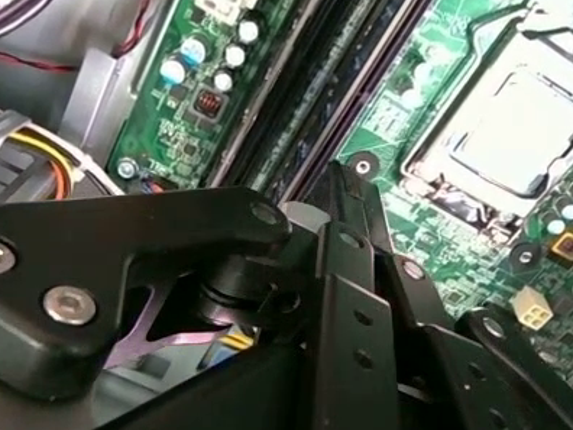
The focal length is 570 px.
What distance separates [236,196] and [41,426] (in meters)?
0.059

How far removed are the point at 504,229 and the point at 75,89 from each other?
0.535ft

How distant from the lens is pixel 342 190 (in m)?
0.151

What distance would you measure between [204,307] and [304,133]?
98 millimetres

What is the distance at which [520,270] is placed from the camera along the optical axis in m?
0.225

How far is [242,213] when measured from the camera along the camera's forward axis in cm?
11.1

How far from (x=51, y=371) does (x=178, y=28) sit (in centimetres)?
14.3

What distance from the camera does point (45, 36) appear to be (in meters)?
0.208

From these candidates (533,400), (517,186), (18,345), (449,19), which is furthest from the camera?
(517,186)

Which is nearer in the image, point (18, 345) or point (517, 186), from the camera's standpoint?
point (18, 345)

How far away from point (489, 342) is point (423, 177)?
103mm

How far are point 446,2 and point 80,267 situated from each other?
146mm

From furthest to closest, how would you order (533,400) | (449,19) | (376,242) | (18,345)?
1. (449,19)
2. (376,242)
3. (533,400)
4. (18,345)

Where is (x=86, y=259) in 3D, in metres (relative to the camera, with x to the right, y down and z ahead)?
(-0.028, 0.006, 0.080)

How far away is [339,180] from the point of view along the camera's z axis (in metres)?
0.157

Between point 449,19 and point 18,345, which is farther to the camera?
point 449,19

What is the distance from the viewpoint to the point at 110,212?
9.2cm

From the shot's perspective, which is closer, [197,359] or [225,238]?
[225,238]

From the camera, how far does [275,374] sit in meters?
0.080

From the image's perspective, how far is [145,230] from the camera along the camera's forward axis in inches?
3.64

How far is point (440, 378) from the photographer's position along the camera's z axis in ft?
0.291

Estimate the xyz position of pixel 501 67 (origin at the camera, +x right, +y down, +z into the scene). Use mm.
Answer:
(69, -47, 183)

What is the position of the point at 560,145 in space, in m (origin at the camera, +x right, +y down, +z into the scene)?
(0.093, -0.024, 0.193)
